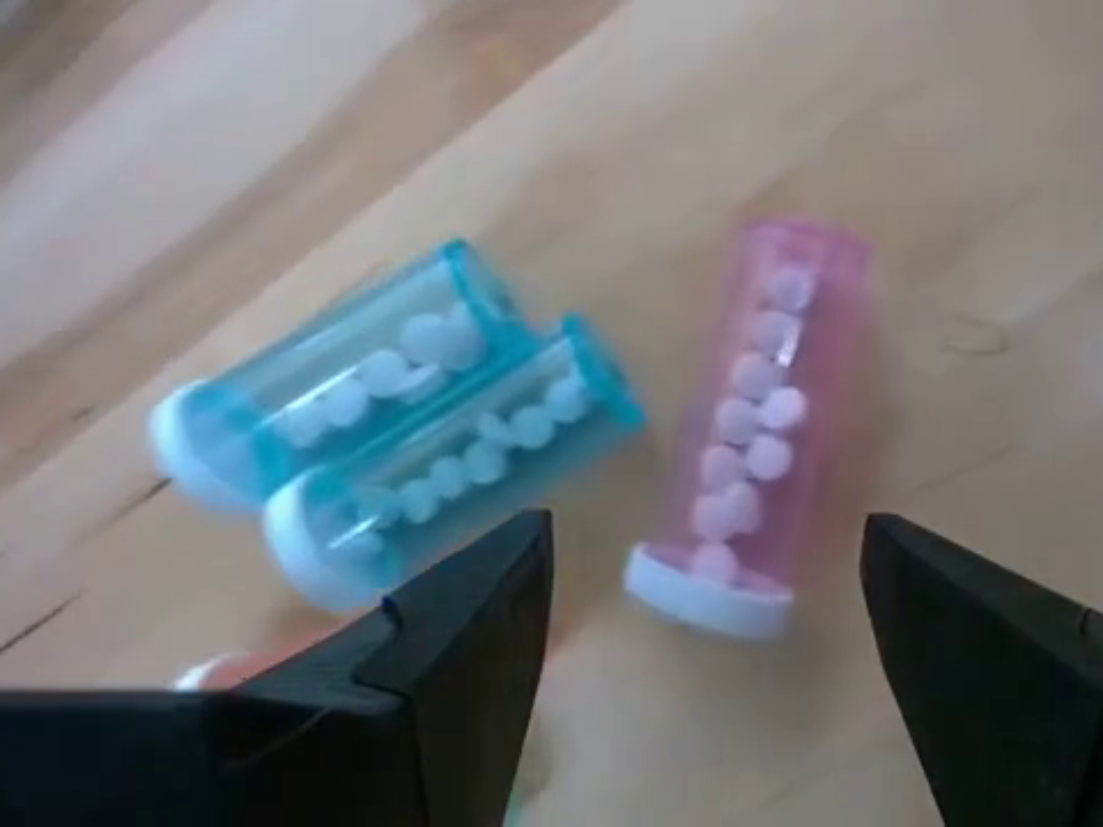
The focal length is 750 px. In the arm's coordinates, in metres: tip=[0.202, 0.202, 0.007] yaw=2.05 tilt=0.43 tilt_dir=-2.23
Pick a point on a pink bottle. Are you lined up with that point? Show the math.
Pink bottle: at (713, 570)
Spot straight below the gripper: (733, 537)
Error right in the image ≈ -0.003 m
Error up in the image ≈ -0.005 m
Image right, in the arm's axes = (cos(yaw), sin(yaw)) = (cos(2.05), sin(2.05)) = (-0.461, 0.887)
Image up, in the arm's axes = (-sin(yaw), cos(yaw)) = (-0.887, -0.461)
Move = error right * image right + error up * image up = -0.003 * (-0.461, 0.887) + (-0.005) * (-0.887, -0.461) = (0.006, 0.000) m
Goal = tip + move = (0.202, 0.202) + (0.006, 0.000) = (0.208, 0.202) m
Length of the move = sqrt(0.006^2 + 0.000^2) = 0.006 m
Lined up (within 0.02 m)? 0.006 < 0.02, so yes
